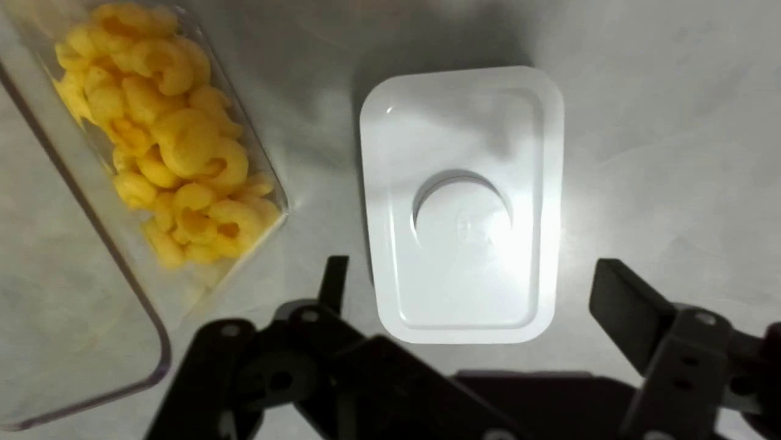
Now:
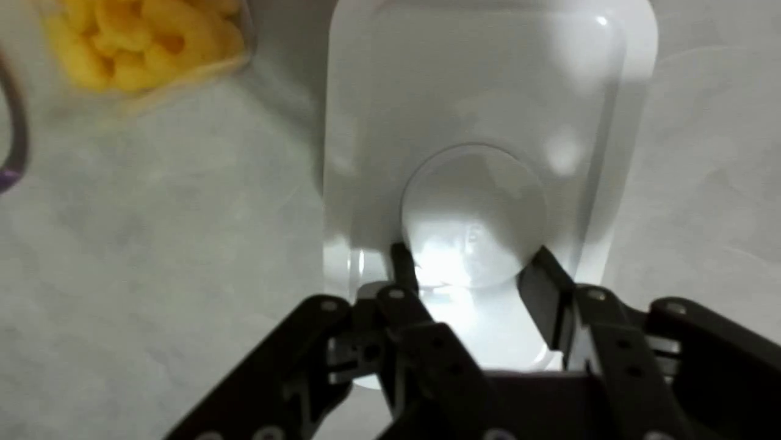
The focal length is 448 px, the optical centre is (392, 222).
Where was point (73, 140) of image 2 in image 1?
[159, 300]
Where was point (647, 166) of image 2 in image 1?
[618, 242]
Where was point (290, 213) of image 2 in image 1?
hidden
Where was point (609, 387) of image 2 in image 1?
on the gripper
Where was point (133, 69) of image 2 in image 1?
[205, 253]
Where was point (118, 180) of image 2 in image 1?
[195, 324]
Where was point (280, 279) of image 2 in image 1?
hidden
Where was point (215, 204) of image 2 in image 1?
hidden
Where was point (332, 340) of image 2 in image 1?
on the gripper
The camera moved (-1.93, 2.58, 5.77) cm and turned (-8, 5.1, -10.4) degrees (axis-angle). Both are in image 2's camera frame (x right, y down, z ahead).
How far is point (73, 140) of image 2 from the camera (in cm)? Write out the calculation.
Same point in image 1: (159, 300)
Lens distortion: small
Without the rotation = (159, 300) rotated by (8, -5.1, 10.4) degrees = (103, 191)
Parallax in y = 191 − 140 = 51 px
Pixels from centre = 191 − 222 = -31 px
Depth = (focal length × move down − pixels from centre × move ahead) ÷ parallax = (448 × 2.58 − (-31) × 5.77) ÷ 51 = (1155.84 − (-178.87)) ÷ 51 = 1334.71 ÷ 51 = 26.2 cm
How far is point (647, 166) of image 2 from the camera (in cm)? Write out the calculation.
Same point in image 1: (618, 242)
Lens distortion: small
Without the rotation = (618, 242) rotated by (8, -5.1, 10.4) degrees = (568, 215)
Parallax in x = 568 − 647 = -79 px
Pixels from centre = 568 − 392 = 176 px
Depth = (focal length × move right − pixels from centre × move ahead) ÷ parallax = (448 × (-1.93) − 176 × 5.77) ÷ (-79) = (-864.64 − 1015.52) ÷ (-79) = -1880.16 ÷ (-79) = 23.8 cm
